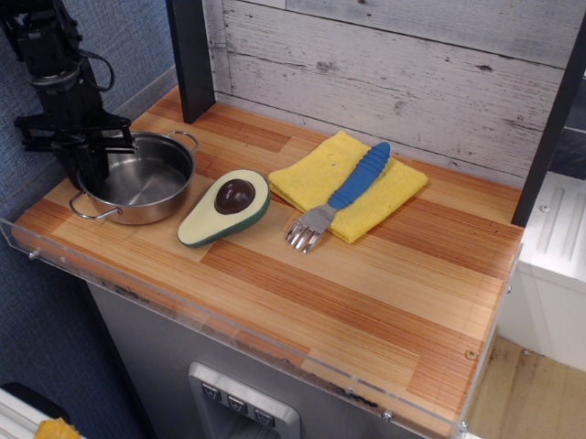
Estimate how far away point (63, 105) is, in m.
0.444
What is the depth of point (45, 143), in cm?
47.9
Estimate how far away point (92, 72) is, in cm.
47.0
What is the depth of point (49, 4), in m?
0.391
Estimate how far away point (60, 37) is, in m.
0.422
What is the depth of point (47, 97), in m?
0.441
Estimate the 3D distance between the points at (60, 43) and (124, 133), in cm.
8.4
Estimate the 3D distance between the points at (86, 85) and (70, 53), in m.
0.035
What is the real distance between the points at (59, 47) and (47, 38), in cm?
1.0
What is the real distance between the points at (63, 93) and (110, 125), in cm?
4.2
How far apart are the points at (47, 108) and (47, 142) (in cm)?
4.1
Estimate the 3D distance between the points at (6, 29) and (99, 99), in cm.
9.5
